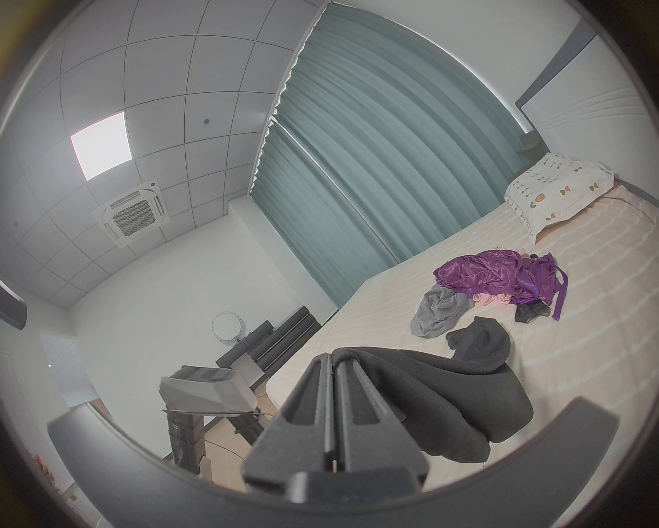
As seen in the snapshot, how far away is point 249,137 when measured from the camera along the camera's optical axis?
2063mm

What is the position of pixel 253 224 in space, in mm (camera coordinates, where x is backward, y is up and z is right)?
(-3058, 721, -1381)

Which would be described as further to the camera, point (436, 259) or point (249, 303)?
point (249, 303)

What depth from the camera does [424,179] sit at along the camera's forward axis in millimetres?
1351

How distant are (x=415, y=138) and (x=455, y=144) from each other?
340mm

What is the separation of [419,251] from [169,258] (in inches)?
148.76

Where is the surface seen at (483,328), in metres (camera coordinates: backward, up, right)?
(-0.326, -0.153, 0.369)

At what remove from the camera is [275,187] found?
2.656 m

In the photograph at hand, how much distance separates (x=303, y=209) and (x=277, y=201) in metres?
0.619

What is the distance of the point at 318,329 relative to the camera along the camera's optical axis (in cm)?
293.7

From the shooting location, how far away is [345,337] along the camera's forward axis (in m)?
0.994

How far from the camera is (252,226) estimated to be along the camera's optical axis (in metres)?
3.036

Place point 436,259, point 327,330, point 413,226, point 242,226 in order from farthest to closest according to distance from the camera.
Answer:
point 242,226 > point 413,226 > point 327,330 > point 436,259

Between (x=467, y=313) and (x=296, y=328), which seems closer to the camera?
(x=467, y=313)

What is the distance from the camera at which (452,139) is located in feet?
3.410

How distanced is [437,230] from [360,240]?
90.0 cm

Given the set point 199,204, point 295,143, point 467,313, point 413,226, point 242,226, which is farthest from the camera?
point 242,226

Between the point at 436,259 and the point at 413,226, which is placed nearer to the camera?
the point at 436,259

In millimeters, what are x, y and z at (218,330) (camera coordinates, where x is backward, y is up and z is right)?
(-2443, -1042, -1761)

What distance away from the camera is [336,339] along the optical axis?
1055 mm

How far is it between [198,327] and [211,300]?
46.9cm

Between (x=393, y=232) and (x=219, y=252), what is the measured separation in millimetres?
2899

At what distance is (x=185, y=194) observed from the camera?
2.060m
